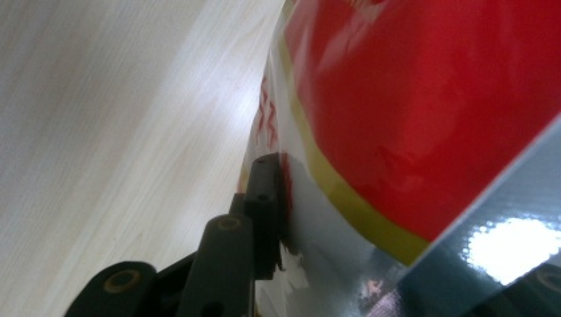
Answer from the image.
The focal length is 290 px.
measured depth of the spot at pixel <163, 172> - 273 millimeters
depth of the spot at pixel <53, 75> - 152 millimeters
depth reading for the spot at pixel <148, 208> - 281 millimeters
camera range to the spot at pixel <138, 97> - 204 millimeters
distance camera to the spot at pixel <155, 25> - 187 millimeters
